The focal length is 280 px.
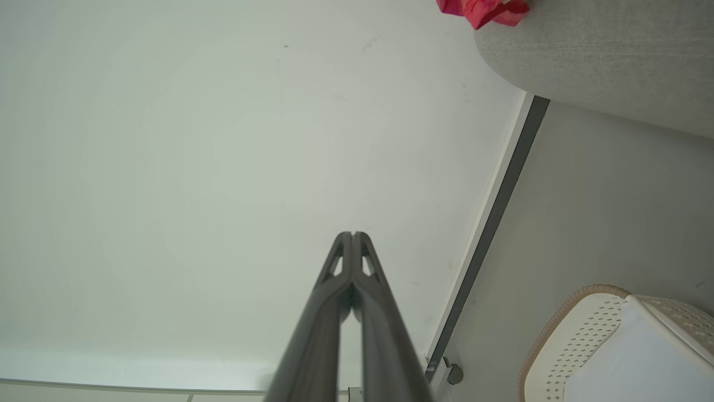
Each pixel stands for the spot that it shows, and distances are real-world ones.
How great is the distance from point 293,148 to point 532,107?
1.815 ft

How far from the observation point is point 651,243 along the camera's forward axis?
40.3cm

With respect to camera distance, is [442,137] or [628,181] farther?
[442,137]

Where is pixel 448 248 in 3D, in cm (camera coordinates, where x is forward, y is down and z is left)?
(81.5, 8.0, -27.9)

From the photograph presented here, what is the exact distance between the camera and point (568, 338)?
424 mm

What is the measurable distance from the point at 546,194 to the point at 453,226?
238 millimetres

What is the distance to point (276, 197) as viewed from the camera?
69.8 centimetres

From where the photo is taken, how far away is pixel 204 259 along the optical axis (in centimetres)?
78.4

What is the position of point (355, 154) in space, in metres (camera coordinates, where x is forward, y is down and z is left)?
(0.651, -0.158, -0.001)

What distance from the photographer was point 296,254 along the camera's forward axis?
795 millimetres

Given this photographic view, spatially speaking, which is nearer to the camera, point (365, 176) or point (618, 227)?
point (618, 227)

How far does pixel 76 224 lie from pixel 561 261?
118.6cm

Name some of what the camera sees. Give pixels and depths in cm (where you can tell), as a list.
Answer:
- clothing (482,8)
- seat (602,51): 18.0 cm

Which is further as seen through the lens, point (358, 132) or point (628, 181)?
point (358, 132)

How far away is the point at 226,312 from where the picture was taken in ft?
2.97

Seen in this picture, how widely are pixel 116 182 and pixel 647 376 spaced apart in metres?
1.07

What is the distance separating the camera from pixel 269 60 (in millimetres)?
541

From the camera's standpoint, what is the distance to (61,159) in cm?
60.9
